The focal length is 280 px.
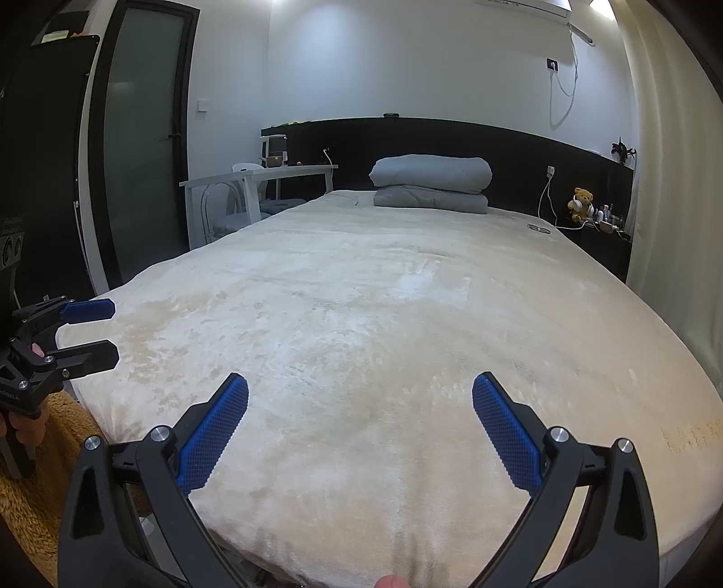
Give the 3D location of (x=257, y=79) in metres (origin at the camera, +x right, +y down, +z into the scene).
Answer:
(-0.834, -1.832, 1.652)

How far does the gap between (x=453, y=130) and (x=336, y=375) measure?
73.85 inches

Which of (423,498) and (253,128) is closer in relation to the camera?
(423,498)

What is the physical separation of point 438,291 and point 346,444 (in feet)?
1.105

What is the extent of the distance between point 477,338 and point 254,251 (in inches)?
22.82

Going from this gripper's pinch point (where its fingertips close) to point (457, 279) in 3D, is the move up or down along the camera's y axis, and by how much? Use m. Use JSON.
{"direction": "up", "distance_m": 0.079}

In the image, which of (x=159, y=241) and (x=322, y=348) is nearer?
(x=322, y=348)

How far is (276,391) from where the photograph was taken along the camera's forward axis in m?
0.294

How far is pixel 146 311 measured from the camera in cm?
42.9

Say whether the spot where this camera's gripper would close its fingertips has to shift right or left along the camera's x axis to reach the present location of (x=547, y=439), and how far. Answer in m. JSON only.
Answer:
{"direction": "right", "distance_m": 0.056}

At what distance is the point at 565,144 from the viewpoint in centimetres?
129.9

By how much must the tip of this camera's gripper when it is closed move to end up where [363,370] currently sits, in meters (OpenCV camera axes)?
(0.006, 0.044, 0.185)

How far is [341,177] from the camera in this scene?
1942mm

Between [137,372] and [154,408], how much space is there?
8.6 cm

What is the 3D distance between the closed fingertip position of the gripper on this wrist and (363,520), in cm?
14.9

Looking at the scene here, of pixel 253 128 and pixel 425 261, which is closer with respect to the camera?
pixel 425 261

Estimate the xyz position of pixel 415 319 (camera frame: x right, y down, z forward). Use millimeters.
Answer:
(85, 28, 408)

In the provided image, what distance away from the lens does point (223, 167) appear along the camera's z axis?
5.514 ft

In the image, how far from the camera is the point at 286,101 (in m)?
1.818

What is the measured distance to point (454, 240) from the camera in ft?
2.353

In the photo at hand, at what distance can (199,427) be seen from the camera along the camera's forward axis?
7.2cm

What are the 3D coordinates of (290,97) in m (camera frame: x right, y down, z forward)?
(-0.559, -1.676, 1.792)

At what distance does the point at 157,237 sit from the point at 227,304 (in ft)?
4.393

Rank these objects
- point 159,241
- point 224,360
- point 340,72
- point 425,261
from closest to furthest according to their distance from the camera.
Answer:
point 224,360 < point 425,261 < point 159,241 < point 340,72

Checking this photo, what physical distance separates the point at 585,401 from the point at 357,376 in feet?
1.005

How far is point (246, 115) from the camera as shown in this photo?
67.78 inches

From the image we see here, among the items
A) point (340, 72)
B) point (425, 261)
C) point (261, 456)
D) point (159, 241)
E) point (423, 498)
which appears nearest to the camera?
point (423, 498)
